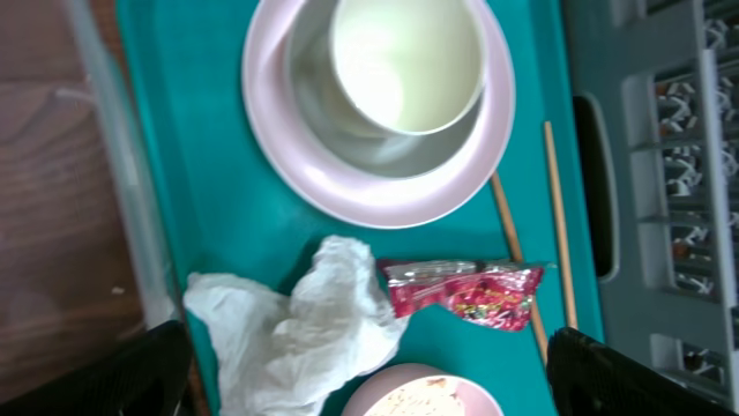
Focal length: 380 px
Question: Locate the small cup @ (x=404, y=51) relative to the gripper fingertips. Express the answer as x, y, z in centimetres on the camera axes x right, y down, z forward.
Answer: (1.6, -10.5, 7.5)

